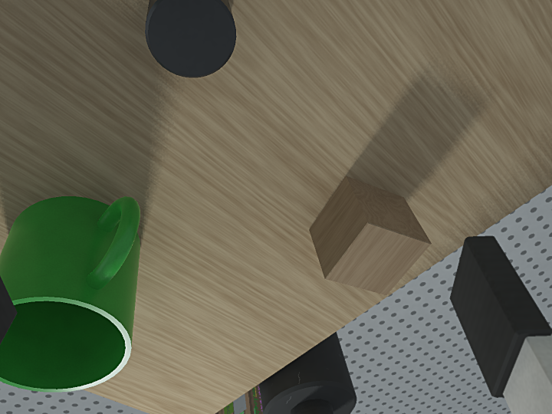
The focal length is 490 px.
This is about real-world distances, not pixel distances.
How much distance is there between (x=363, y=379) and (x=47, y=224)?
6.844 ft

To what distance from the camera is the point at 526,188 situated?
35.7cm

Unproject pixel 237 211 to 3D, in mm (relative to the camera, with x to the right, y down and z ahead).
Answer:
(-26, 3, 328)

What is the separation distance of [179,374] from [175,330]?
60 millimetres

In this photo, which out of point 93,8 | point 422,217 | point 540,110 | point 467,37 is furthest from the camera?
point 422,217

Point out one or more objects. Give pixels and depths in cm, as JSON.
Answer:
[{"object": "mug", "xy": [64, 271], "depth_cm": 25.2}, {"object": "cylinder", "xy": [190, 35], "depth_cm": 21.6}, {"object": "cube", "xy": [367, 237], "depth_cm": 29.3}]

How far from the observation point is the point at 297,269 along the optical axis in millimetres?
371

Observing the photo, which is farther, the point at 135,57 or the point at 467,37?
the point at 467,37

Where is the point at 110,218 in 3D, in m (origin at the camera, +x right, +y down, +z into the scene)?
(-0.096, 0.007, 0.286)

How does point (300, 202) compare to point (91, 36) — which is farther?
point (300, 202)

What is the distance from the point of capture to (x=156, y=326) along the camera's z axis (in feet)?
1.266

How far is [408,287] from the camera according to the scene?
1817 millimetres

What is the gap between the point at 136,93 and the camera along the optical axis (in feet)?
0.878

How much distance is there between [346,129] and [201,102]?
0.296 feet

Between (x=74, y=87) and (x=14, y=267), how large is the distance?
9.9 cm

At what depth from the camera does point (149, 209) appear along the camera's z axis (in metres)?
0.316

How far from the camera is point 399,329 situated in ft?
6.463

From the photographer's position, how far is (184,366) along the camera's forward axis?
0.422m
